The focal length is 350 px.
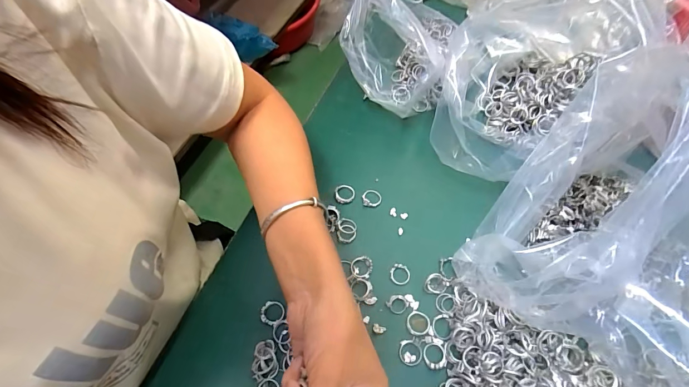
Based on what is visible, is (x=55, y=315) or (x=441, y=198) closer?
(x=55, y=315)

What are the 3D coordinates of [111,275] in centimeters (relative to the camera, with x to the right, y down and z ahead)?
(-13.4, 4.7, 20.2)

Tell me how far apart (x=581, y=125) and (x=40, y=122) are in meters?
0.37

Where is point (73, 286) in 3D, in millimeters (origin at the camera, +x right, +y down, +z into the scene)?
(-144, 50, 187)

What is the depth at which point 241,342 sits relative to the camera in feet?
1.07

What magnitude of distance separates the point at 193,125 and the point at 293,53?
4.445ft

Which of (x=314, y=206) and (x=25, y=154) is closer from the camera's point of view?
(x=25, y=154)

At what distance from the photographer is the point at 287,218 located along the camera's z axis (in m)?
0.28

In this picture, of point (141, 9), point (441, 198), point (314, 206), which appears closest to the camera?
point (141, 9)

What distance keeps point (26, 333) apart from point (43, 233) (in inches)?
1.98

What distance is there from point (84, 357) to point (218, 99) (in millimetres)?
191

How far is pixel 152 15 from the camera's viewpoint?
221 millimetres

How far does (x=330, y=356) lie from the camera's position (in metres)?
0.22

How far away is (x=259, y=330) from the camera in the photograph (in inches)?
13.13

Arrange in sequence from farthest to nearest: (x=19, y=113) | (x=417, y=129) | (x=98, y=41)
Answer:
1. (x=417, y=129)
2. (x=98, y=41)
3. (x=19, y=113)

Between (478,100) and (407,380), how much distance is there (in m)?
0.33

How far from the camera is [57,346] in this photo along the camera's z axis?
185mm

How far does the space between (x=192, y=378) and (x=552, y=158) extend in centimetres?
37.6

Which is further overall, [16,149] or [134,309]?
[134,309]

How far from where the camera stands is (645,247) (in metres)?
0.22

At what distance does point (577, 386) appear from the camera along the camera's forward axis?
284 millimetres

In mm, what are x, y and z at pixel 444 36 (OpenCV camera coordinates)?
(138, -216, 484)

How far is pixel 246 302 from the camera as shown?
0.34 metres
